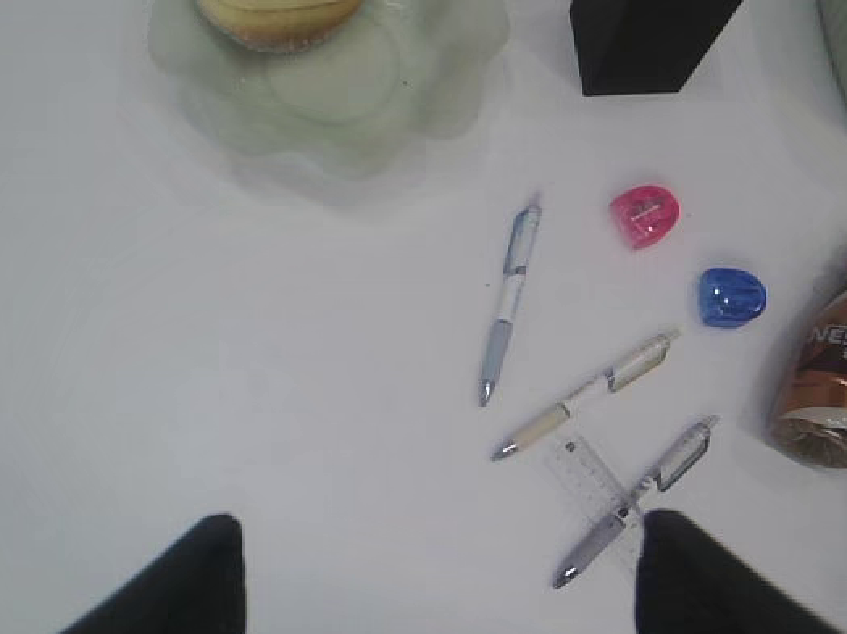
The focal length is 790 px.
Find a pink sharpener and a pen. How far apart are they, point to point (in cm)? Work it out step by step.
Pink sharpener: pixel (646, 210), depth ≈ 51.8 cm
Pen: pixel (525, 229), depth ≈ 51.3 cm
Offset across the image ≈ 8.0 cm
Depth offset = 51.8 - 51.3 = 0.5 cm
Straight-line distance = √(offset across the image² + depth offset²) = √(8.0² + 0.5²) = 8.0 cm
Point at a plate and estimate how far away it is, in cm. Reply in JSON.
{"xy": [399, 76], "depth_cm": 53.7}
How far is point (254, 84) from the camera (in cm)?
51.9
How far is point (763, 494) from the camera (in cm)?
49.5
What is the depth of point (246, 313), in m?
0.49
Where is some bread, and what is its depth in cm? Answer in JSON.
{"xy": [267, 25], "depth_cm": 48.5}
